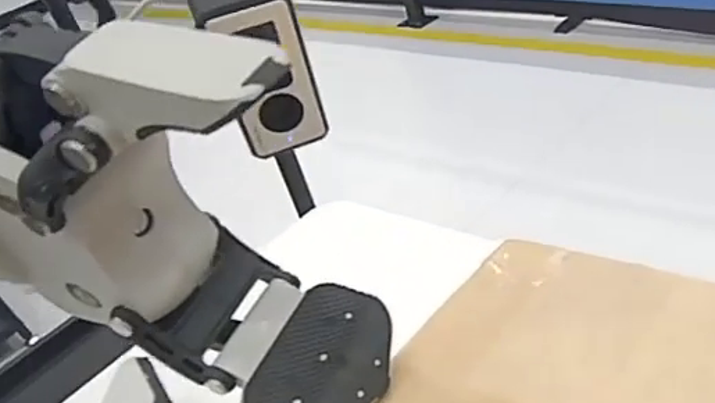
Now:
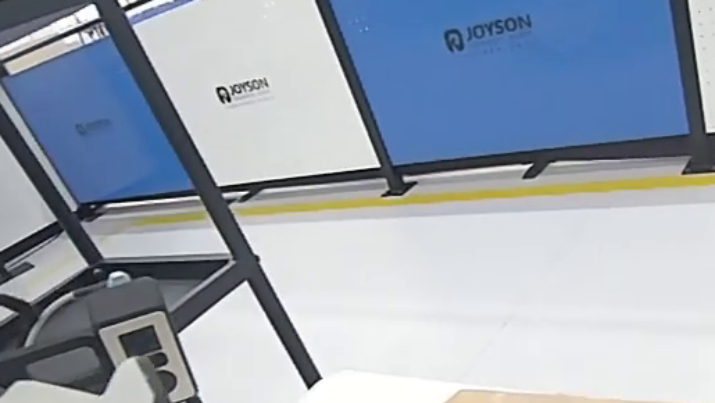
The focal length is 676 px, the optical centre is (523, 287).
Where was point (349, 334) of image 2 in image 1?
[345, 167]
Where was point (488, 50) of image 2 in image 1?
out of view
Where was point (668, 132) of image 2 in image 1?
out of view
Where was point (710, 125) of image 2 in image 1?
out of view
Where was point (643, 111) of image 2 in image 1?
out of view
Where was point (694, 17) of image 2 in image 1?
out of view
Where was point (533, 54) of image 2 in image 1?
out of view
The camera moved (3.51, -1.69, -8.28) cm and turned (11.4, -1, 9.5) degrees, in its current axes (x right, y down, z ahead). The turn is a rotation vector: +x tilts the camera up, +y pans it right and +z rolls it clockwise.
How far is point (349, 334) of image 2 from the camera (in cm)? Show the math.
Match in image 1: (345, 167)
Lens distortion: small
With the camera's turn undone = (345, 167) rotated by (-11.4, 1, -9.5) degrees = (353, 332)
Shift in x = 353 - 349 = 4 px, too small to triangulate
Depth ≈ 199.4 cm
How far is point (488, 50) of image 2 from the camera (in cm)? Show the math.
Match in image 1: out of view, so can't triangulate
Depth ≈ 228.4 cm
